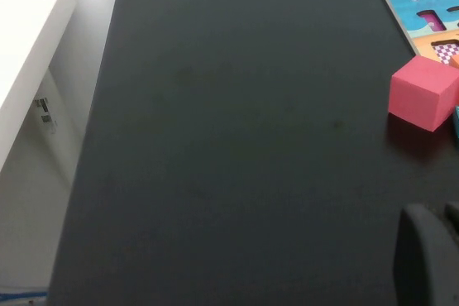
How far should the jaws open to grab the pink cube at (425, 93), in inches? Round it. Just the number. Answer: 2
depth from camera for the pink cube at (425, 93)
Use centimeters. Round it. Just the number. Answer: 35
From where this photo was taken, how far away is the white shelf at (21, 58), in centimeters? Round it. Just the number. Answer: 50
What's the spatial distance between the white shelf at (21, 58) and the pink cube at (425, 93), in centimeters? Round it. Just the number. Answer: 38
